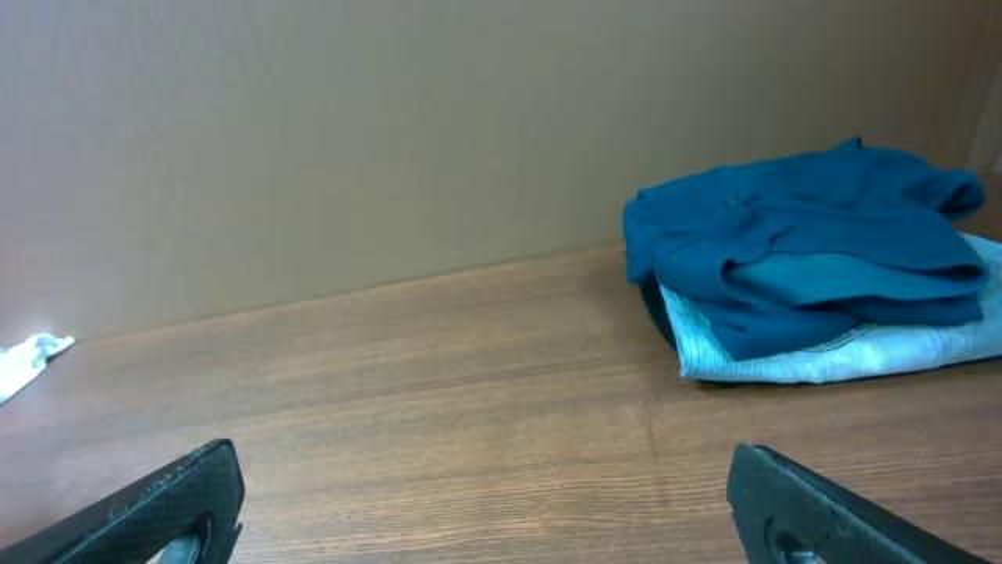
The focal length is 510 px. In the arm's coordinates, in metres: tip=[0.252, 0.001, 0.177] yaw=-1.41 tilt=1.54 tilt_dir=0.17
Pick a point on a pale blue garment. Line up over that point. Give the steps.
Pale blue garment: at (855, 353)
Where the gripper would land: below the picture
Offset right in the picture ~ 0.209 m
Offset up in the picture ~ 0.211 m
Picture right, in the arm's axes = (cos(yaw), sin(yaw)) = (cos(-1.41), sin(-1.41)) = (0.160, -0.987)
Picture up, in the arm's axes = (-sin(yaw), cos(yaw)) = (0.987, 0.160)
Move = offset right * picture right + offset up * picture up = 0.209 * (0.160, -0.987) + 0.211 * (0.987, 0.160) = (0.242, -0.173) m
Target = tip + move = (0.252, 0.001) + (0.242, -0.173) = (0.494, -0.172) m
Length of the move = sqrt(0.242**2 + (-0.173)**2) = 0.297 m
Already lined up (within 0.02 m)? 0.297 >= 0.02, so no
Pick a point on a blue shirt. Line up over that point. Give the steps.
Blue shirt: at (799, 220)
Where the gripper would land: below the picture
Offset right in the picture ~ 0.211 m
Offset up in the picture ~ 0.295 m
Picture right, in the arm's axes = (cos(yaw), sin(yaw)) = (cos(-1.41), sin(-1.41)) = (0.160, -0.987)
Picture up, in the arm's axes = (-sin(yaw), cos(yaw)) = (0.987, 0.160)
Move = offset right * picture right + offset up * picture up = 0.211 * (0.160, -0.987) + 0.295 * (0.987, 0.160) = (0.325, -0.161) m
Target = tip + move = (0.252, 0.001) + (0.325, -0.161) = (0.577, -0.160) m
Length of the move = sqrt(0.325**2 + (-0.161)**2) = 0.363 m
Already lined up (within 0.02 m)? 0.363 >= 0.02, so no
